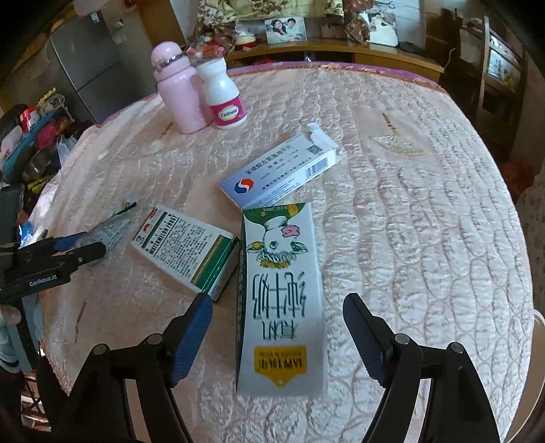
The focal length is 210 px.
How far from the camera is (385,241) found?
0.500 ft

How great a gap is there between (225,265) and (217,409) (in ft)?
0.359

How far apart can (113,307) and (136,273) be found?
0.050 metres

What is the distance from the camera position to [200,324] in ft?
0.311

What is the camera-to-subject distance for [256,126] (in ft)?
0.855

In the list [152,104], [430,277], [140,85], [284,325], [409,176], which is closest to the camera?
[284,325]

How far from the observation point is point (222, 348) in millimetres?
136

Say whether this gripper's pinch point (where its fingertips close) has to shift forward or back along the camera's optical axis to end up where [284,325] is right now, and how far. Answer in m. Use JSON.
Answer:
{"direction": "back", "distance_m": 0.029}

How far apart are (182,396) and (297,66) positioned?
2.136ft

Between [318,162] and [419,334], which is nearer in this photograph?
[419,334]

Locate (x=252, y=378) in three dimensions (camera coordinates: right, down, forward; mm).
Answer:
(-11, 69, 90)

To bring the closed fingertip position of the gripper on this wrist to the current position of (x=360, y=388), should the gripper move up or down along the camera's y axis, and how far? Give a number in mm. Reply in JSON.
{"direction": "down", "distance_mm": 61}

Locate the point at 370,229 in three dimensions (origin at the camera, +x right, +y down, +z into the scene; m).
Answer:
(0.078, -0.011, 0.160)

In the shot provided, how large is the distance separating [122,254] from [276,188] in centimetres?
19.1

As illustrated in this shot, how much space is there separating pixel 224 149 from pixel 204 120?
9.8 centimetres

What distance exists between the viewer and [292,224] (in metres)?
0.130

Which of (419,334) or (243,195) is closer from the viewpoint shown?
(419,334)

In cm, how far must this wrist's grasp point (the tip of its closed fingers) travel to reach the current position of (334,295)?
4.3

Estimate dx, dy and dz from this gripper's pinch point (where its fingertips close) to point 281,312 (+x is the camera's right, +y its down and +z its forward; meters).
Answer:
(0.002, 0.000, -0.025)

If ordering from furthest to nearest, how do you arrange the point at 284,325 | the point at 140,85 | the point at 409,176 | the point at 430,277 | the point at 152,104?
1. the point at 140,85
2. the point at 152,104
3. the point at 409,176
4. the point at 430,277
5. the point at 284,325

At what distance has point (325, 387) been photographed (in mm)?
83

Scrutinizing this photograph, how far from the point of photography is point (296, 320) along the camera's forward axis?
101 millimetres

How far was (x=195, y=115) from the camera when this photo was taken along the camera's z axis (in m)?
0.267

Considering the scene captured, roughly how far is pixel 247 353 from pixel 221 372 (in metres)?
0.054

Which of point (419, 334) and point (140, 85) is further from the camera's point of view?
point (140, 85)

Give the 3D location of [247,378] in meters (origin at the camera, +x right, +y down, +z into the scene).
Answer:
(-0.014, 0.069, 0.090)

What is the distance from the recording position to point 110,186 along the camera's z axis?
0.927 feet
